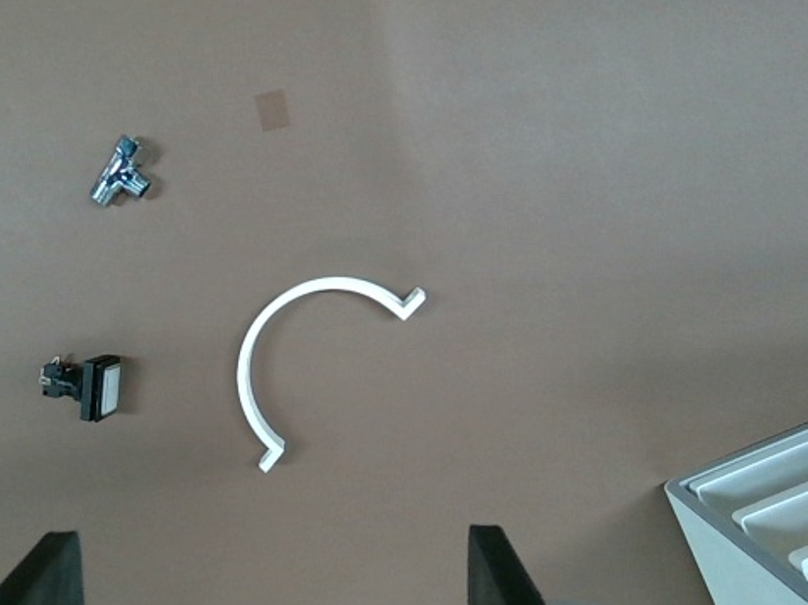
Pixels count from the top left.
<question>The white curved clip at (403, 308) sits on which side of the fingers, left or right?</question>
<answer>That's right.</answer>
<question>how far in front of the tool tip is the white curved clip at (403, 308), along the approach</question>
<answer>37.0cm or so.</answer>
